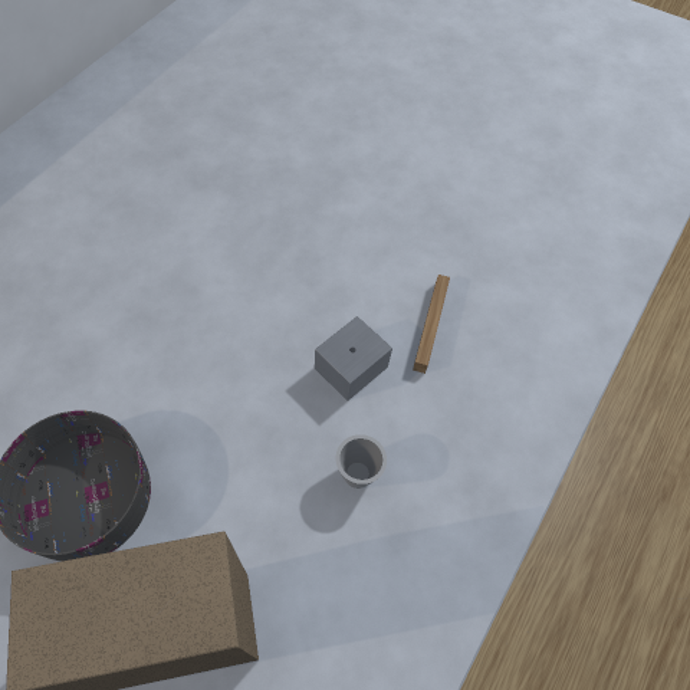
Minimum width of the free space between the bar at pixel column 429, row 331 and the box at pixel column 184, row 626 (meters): 0.269
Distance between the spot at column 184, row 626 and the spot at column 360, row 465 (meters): 0.272
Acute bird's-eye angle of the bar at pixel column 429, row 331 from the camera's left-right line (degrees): 74
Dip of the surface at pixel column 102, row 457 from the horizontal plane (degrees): 0
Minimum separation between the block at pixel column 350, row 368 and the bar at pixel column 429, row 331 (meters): 0.026
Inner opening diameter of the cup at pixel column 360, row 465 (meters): 0.040
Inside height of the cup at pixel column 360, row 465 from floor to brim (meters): 0.044
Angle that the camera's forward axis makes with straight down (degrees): 30
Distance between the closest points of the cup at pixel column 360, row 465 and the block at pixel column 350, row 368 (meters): 0.056
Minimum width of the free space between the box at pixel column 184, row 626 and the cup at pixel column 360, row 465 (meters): 0.117
